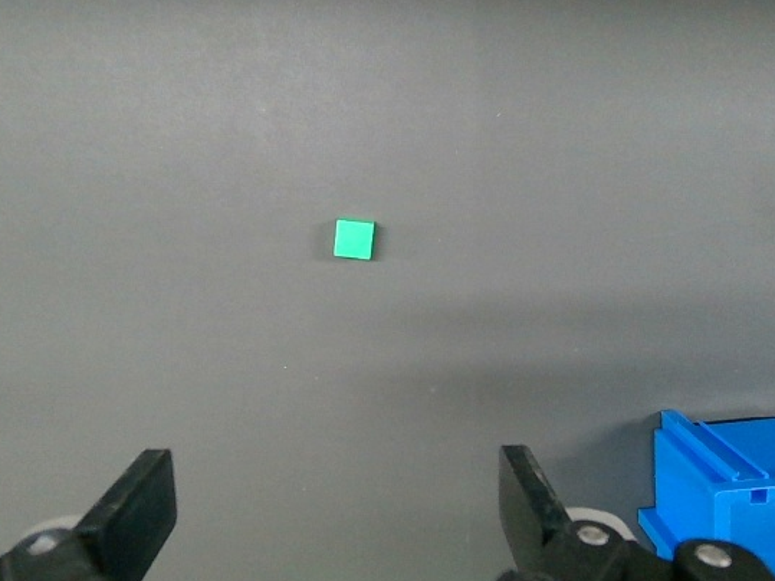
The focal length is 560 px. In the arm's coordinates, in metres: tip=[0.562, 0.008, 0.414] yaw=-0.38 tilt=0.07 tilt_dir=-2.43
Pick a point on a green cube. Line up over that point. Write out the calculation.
Green cube: pixel (351, 232)
Spot straight below the gripper: (376, 274)
Error right in the image ≈ -0.023 m
Error up in the image ≈ 0.046 m
Image right, in the arm's axes = (cos(yaw), sin(yaw)) = (cos(-0.38), sin(-0.38)) = (0.929, -0.371)
Image up, in the arm's axes = (-sin(yaw), cos(yaw)) = (0.371, 0.929)
Move = error right · image right + error up · image up = -0.023 · (0.929, -0.371) + 0.046 · (0.371, 0.929) = (-0.004, 0.051) m
Target = tip + move = (0.562, 0.008) + (-0.004, 0.051) = (0.558, 0.059) m
Distance to move = √((-0.004)² + 0.051²) = 0.051 m
Lined up already (within 0.02 m)? 0.051 ≥ 0.02, so no
